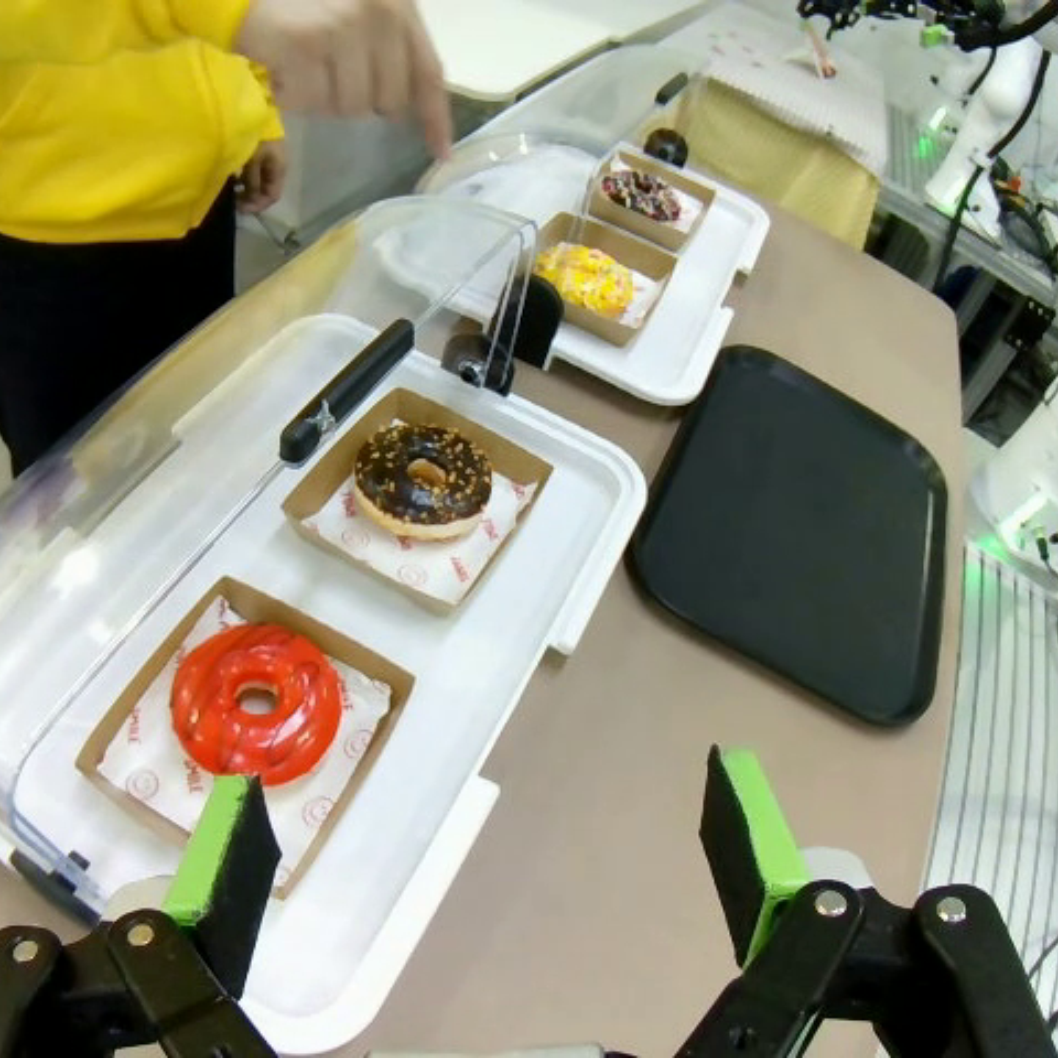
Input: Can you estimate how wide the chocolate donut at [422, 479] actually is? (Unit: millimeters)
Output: Roughly 89 millimetres
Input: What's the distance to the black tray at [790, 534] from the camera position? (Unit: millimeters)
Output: Roughly 590 millimetres
